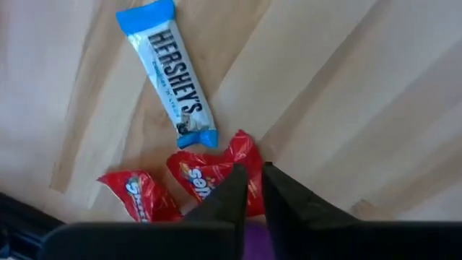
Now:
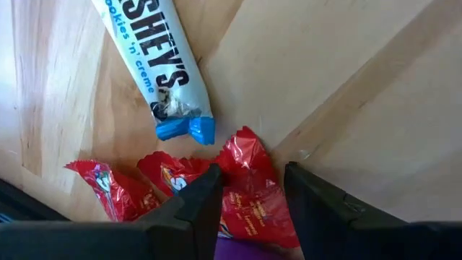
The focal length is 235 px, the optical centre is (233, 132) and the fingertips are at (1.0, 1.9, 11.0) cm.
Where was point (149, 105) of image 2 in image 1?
[175, 125]
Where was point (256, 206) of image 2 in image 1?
[250, 183]
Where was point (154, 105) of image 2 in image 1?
[178, 125]
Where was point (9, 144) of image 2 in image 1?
[42, 169]
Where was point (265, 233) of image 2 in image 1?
[256, 203]
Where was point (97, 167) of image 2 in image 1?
[128, 175]
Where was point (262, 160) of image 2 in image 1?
[252, 150]
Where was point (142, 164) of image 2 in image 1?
[169, 161]
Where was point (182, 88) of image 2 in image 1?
[198, 113]
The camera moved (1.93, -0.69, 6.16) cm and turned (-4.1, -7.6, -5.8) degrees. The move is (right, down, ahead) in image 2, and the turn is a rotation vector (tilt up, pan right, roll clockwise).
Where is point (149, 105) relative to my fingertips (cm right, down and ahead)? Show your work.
Match in image 1: (175, 125)
Lens distortion: small
Corrected for the turn = (175, 125) rotated by (4.1, 7.6, 5.8) degrees = (209, 104)
Shift in x = 209 - 149 = 60 px
Pixels from centre = 209 - 233 = -24 px
Depth = (focal length * move right - pixels from centre * move ahead) / shift = (235 * 1.93 - (-24) * 6.16) / 60 = (453.55 - (-147.84)) / 60 = 601.39 / 60 = 10.0 cm
Right of the camera = (x - centre x) * depth / focal length = (149 - 233) * 10.0 / 235 = -3.6 cm
Down from the camera = (y - centre y) * depth / focal length = (105 - 132) * 10.0 / 235 = -1.1 cm
Offset = (right, down, depth) - fingertips = (-3.6, -1.1, 10.0) - (1.0, 1.9, 11.0) = (-4.6, -3.0, -1.0) cm
Between the fingers? no
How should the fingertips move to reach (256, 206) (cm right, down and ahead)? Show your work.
Match in image 1: (250, 183)
Lens distortion: small
Corrected for the turn = (250, 183) rotated by (4.1, 7.6, 5.8) degrees = (277, 169)
Shift in y = 169 - 206 = -37 px
Pixels from centre = 169 - 132 = 37 px
Depth = (focal length * move down - pixels from centre * move ahead) / shift = (235 * (-0.69) - 37 * 6.16) / (-37) = (-162.15 - 227.92) / (-37) = -390.07 / (-37) = 10.5 cm
Right of the camera = (x - centre x) * depth / focal length = (256 - 233) * 10.5 / 235 = 1.0 cm
Down from the camera = (y - centre y) * depth / focal length = (206 - 132) * 10.5 / 235 = 3.3 cm
Offset = (right, down, depth) - fingertips = (1.0, 3.3, 10.5) - (1.0, 1.9, 11.0) = (0.0, 1.4, -0.5) cm
Between the fingers? maybe
